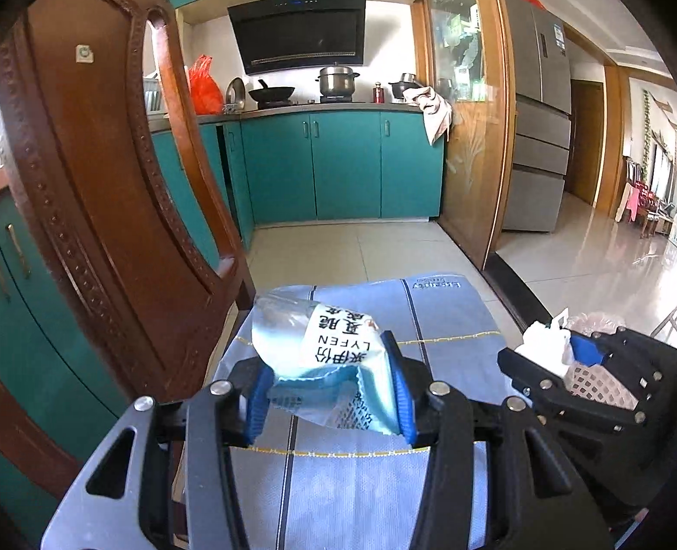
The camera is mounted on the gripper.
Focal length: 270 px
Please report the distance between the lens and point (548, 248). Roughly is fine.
57 inches
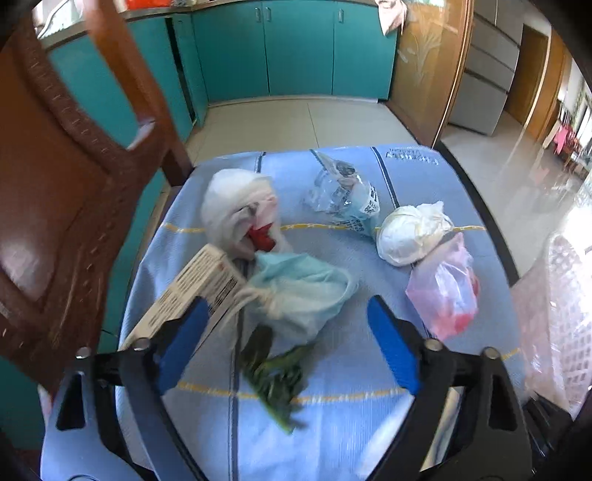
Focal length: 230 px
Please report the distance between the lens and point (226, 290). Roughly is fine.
7 inches
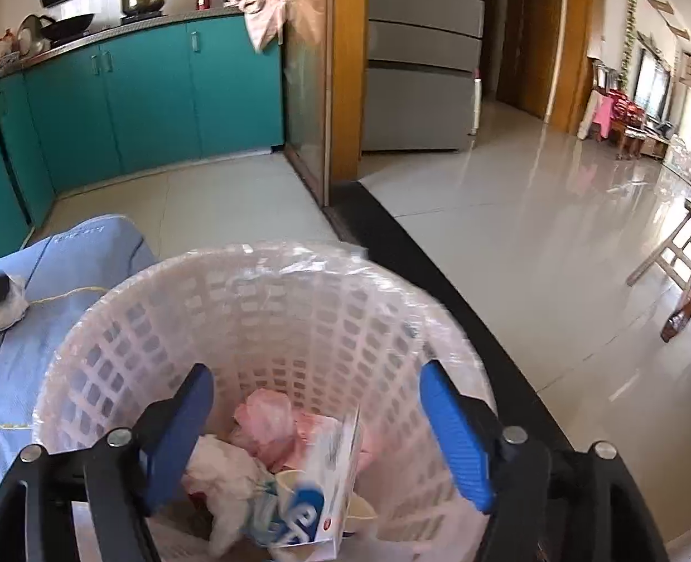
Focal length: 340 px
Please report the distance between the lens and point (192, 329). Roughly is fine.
10 inches
